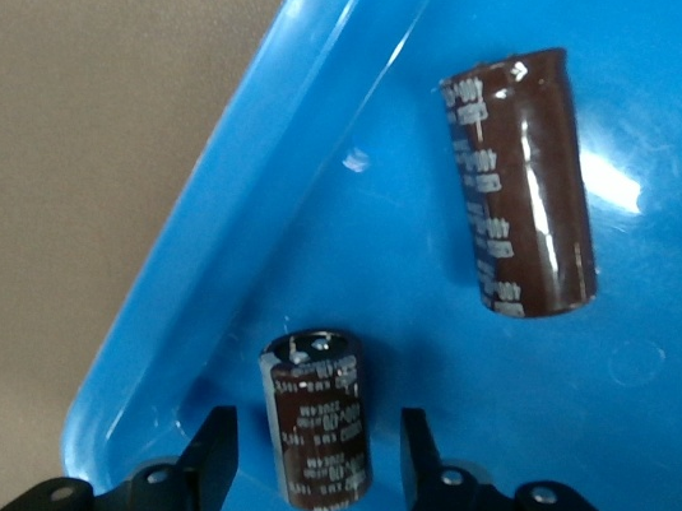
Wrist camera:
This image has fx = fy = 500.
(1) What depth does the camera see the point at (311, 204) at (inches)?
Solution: Approximately 5.6 in.
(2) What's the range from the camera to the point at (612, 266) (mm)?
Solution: About 140 mm.
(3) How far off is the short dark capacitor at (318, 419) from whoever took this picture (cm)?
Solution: I'd say 13.1 cm.
